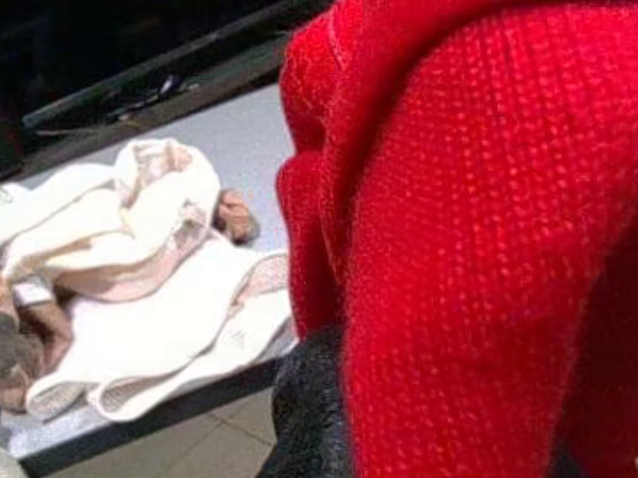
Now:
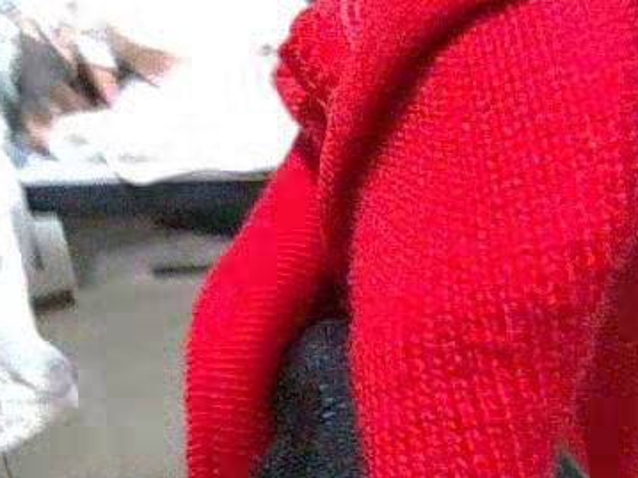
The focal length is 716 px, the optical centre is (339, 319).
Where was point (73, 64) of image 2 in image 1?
[14, 313]
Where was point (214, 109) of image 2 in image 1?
[167, 308]
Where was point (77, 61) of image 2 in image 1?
[16, 307]
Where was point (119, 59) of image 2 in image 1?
[54, 287]
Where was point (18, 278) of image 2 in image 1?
out of view
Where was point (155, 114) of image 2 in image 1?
[113, 333]
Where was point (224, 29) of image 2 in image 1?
[144, 221]
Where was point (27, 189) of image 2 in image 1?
[22, 463]
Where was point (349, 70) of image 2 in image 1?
on the gripper
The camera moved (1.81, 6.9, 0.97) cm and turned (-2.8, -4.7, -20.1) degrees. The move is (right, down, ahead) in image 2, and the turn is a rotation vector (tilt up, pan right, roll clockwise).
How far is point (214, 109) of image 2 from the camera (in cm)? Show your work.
Match in image 1: (167, 308)
Lens distortion: small
Corrected for the turn = (167, 308) rotated by (2.8, 4.7, 20.1) degrees = (246, 226)
Parallax in y = 226 - 109 = 117 px
Pixels from centre = 226 - 319 = -93 px
Depth = (focal length · move down - pixels from centre · move ahead) / parallax = (716 · 6.9 - (-93) · 0.97) / 117 = (4940.4 - (-90.21)) / 117 = 5030.61 / 117 = 43.0 cm
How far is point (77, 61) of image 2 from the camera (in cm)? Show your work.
Match in image 1: (16, 307)
Lens distortion: small
Corrected for the turn = (16, 307) rotated by (2.8, 4.7, 20.1) degrees = (110, 176)
Parallax in y = 176 - 61 = 115 px
Pixels from centre = 176 - 319 = -143 px
Depth = (focal length · move down - pixels from centre · move ahead) / parallax = (716 · 6.9 - (-143) · 0.97) / 115 = (4940.4 - (-138.71)) / 115 = 5079.11 / 115 = 44.2 cm
